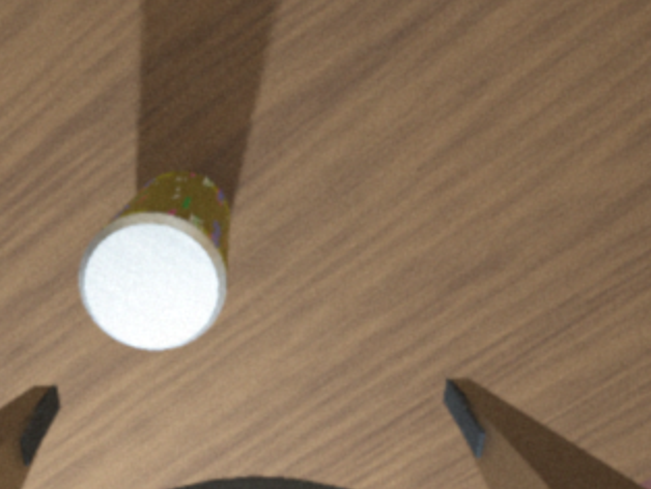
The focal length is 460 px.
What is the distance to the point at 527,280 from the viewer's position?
0.37m

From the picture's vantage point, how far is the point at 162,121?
0.28 metres

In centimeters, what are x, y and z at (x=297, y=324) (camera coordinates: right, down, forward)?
(-2.4, 6.0, 34.9)

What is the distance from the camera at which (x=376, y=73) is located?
0.991 feet

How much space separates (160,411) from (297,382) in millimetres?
110

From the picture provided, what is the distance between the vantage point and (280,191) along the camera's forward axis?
1.032 ft

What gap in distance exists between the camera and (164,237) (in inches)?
7.37

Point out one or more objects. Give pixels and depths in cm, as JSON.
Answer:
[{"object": "can", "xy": [160, 264], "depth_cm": 19.0}]

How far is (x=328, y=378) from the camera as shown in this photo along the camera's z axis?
369 millimetres

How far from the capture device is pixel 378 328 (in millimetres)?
363

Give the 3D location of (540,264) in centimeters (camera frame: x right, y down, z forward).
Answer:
(15.3, 1.4, 37.0)

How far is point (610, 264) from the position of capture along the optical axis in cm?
38.1
